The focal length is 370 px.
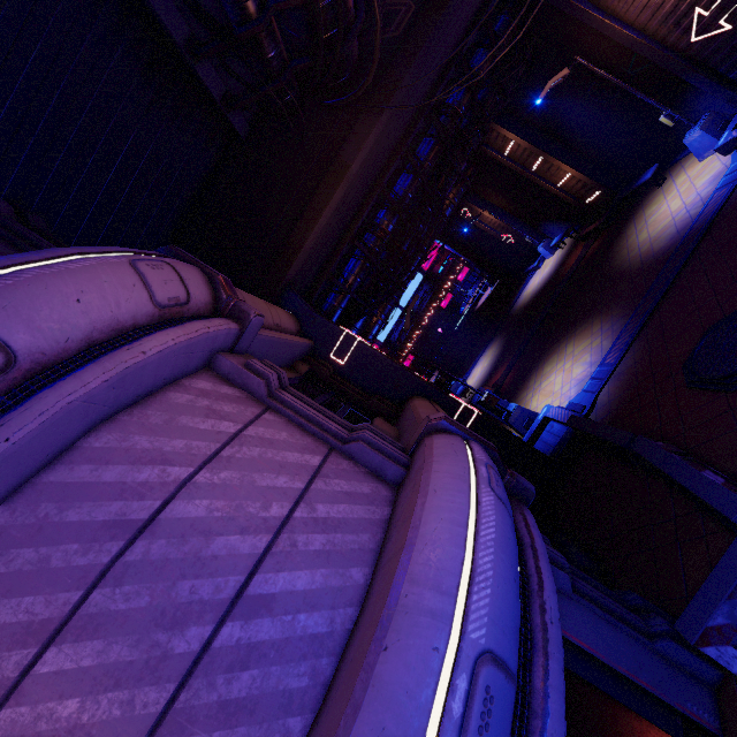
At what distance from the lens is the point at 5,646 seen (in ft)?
8.76

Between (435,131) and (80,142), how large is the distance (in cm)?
1121

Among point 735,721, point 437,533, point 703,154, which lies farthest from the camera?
point 703,154

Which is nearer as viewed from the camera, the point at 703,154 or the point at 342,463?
the point at 342,463

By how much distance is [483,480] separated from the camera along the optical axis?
4.00 meters

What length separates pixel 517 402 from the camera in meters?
16.0

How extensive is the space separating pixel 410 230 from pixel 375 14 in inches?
338

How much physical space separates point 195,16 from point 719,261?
12929mm

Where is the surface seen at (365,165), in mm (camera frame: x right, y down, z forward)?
(-84, -5964, 10812)

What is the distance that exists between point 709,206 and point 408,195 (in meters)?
9.21

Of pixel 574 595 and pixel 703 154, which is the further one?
pixel 703 154

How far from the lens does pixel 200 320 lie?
178 inches

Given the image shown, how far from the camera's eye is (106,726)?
2.62 metres

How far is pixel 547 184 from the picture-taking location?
20.2 m

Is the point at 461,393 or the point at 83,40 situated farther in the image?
the point at 461,393

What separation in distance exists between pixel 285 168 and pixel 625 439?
1045 centimetres

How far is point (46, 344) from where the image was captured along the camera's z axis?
317 centimetres

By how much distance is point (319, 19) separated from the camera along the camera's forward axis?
287 inches

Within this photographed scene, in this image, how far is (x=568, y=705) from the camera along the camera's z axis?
13.5ft

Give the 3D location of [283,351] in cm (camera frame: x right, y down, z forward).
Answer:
(-181, -36, 787)

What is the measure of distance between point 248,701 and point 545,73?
21.1 m

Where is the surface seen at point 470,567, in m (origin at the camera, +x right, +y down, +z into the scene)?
(0.85, 1.66, 3.08)

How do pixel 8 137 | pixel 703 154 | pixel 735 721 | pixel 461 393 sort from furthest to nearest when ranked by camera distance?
pixel 461 393, pixel 703 154, pixel 8 137, pixel 735 721
